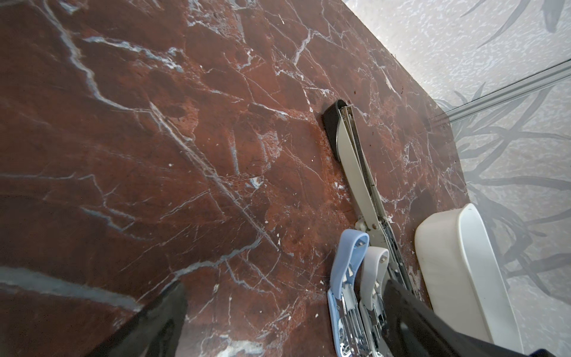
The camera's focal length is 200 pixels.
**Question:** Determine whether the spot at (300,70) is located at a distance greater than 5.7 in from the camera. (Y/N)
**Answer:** Y.

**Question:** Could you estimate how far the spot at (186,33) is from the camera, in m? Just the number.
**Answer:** 0.166

